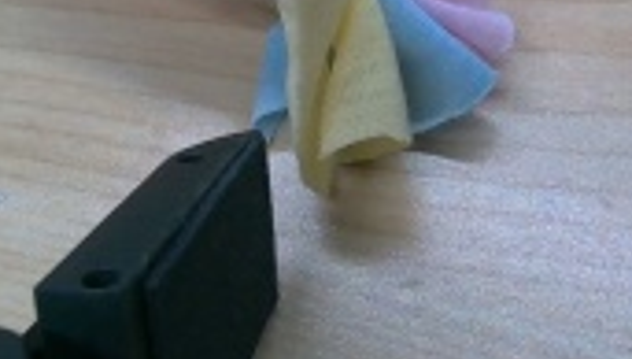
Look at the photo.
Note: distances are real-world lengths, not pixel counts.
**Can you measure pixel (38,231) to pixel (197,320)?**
About 5.1 cm

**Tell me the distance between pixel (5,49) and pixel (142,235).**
About 7.3 cm

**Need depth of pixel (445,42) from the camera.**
About 10.4 cm

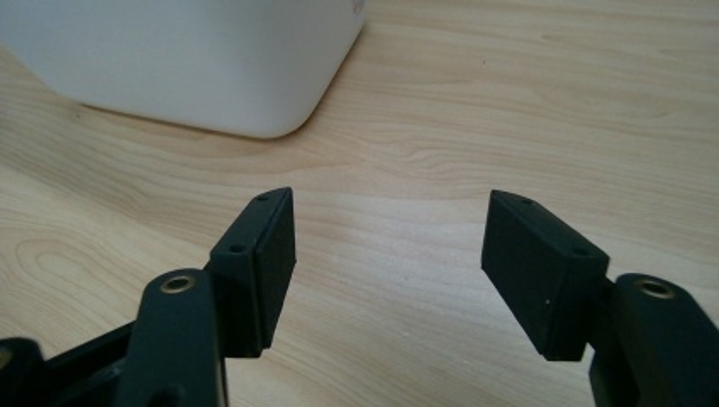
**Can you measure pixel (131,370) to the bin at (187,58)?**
About 19.1 cm

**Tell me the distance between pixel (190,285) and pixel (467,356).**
About 14.0 cm

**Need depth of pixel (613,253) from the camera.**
About 18.4 cm

